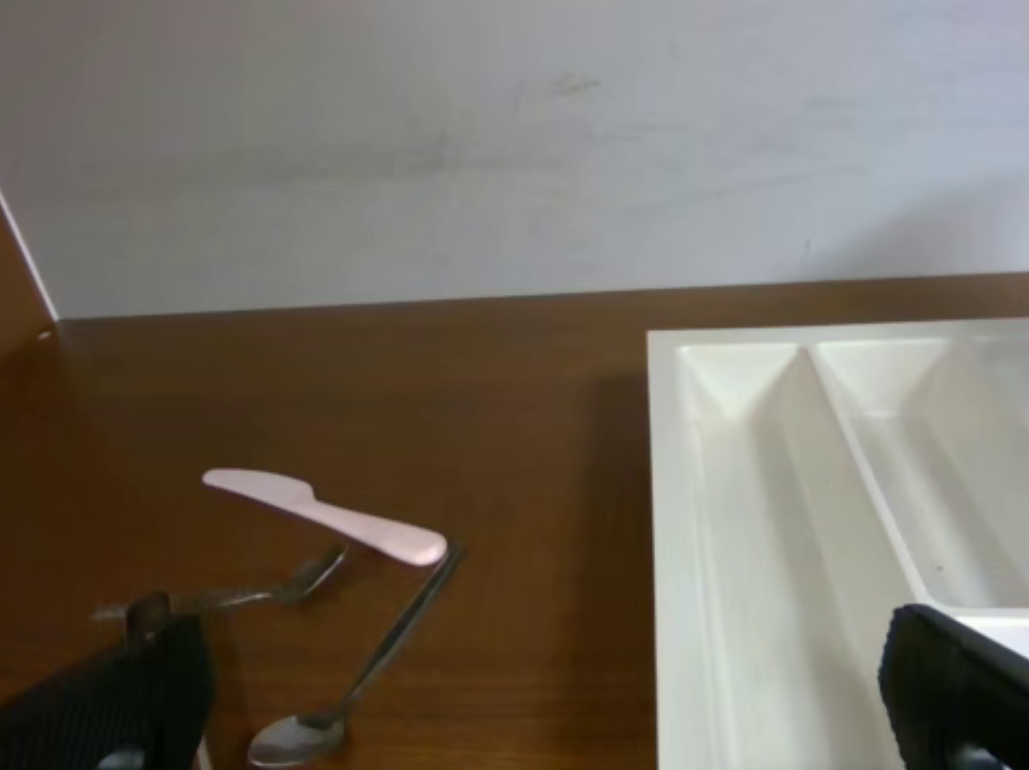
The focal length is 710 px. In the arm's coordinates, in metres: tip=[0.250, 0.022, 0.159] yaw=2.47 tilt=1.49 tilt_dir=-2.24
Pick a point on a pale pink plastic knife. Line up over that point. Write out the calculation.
Pale pink plastic knife: pixel (401, 539)
Going straight down, the gripper lands: below the picture
Offset right in the picture ≈ -0.090 m
Offset up in the picture ≈ 0.211 m
Picture right, in the arm's axes = (cos(yaw), sin(yaw)) = (cos(2.47), sin(2.47)) = (-0.783, 0.622)
Picture up, in the arm's axes = (-sin(yaw), cos(yaw)) = (-0.622, -0.783)
Move = offset right × picture right + offset up × picture up = -0.090 × (-0.783, 0.622) + 0.211 × (-0.622, -0.783) = (-0.061, -0.221) m
Goal = tip + move = (0.250, 0.022) + (-0.061, -0.221) = (0.189, -0.199) m
Length of the move = √((-0.061)² + (-0.221)²) = 0.229 m
Lined up before moving (within 0.02 m)? 0.229 ≥ 0.02, so no
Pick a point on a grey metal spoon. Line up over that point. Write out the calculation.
Grey metal spoon: pixel (303, 736)
Going straight down, the gripper lands: below the picture
Offset right in the picture ≈ -0.108 m
Offset up in the picture ≈ 0.101 m
Picture right, in the arm's axes = (cos(yaw), sin(yaw)) = (cos(2.47), sin(2.47)) = (-0.783, 0.622)
Picture up, in the arm's axes = (-sin(yaw), cos(yaw)) = (-0.622, -0.783)
Move = offset right × picture right + offset up × picture up = -0.108 × (-0.783, 0.622) + 0.101 × (-0.622, -0.783) = (0.022, -0.146) m
Goal = tip + move = (0.250, 0.022) + (0.022, -0.146) = (0.272, -0.124) m
Length of the move = √(0.022² + (-0.146)²) = 0.148 m
Lined up before moving (within 0.02 m)? 0.148 ≥ 0.02, so no
